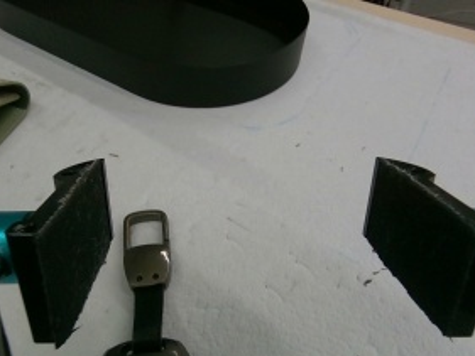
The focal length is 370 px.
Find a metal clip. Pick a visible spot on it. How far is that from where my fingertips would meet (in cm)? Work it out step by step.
Where the fingertips would meet: pixel (238, 223), depth ≈ 11.2 cm
Metal clip: pixel (147, 267), depth ≈ 15.2 cm
Forward = object depth - fingertip depth = 15.2 - 11.2 = 4.0 cm
Right of the fingertips ≈ -3.4 cm
Down from the fingertips ≈ 2.0 cm
Total distance = √(forward² + right² + down²) = √(4.0² + (-3.4)² + 2.0²) = 5.6 cm
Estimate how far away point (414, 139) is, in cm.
22.0
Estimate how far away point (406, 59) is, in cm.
27.9
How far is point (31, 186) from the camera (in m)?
0.193
